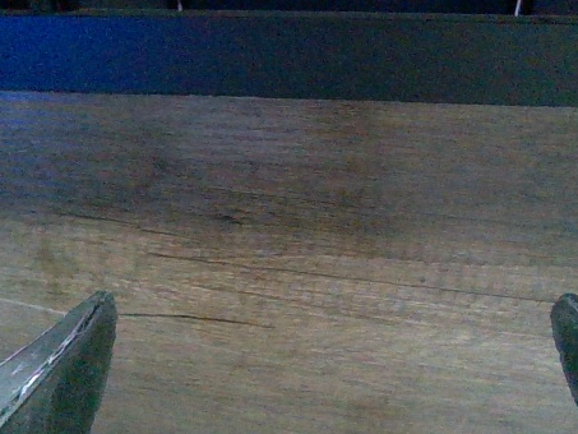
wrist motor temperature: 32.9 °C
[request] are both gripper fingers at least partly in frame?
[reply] Yes, one shows at the lower left and the other at the right edge.
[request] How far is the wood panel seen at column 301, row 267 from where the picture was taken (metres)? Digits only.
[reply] 0.23
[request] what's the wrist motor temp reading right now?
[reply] The wrist motor is reading 32.9 °C.
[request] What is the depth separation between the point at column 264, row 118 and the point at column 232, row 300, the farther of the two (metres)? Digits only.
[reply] 0.05
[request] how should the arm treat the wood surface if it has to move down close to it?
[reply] Come down slowly and stop at light contact so the fingertips don't scratch or press into the wood.
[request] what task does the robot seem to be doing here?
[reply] No clear task is visible; the gripper is just open over a bare wood surface with nothing between the fingers.
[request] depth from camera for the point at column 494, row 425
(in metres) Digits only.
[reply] 0.27
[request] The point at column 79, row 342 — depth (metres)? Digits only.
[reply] 0.08
